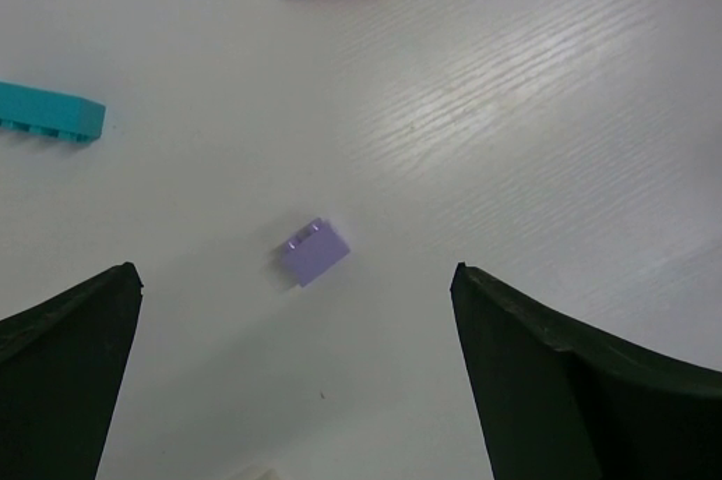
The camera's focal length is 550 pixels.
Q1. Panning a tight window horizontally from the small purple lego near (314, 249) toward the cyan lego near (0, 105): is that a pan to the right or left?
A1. left

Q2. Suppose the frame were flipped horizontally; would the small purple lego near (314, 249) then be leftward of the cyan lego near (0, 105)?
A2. yes

